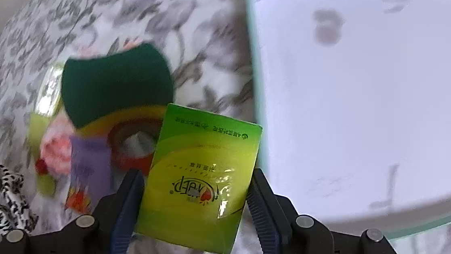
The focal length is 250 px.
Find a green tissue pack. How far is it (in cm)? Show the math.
Position in the image: (200, 179)
Edges: (150, 167), (247, 193)
Apparent span = sqrt((247 - 150)**2 + (193 - 167)**2) = 100 px
Physical span ~ 4.3 cm
Distance from the camera = focal length * physical span / apparent span = 250 * 4.3 / 100 = 10.8 cm
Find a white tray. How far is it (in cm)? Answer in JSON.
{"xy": [373, 82], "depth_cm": 16.1}
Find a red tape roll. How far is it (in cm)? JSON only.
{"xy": [133, 143], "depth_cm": 20.1}
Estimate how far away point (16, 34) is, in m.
0.51
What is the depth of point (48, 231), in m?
0.23
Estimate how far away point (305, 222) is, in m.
0.07
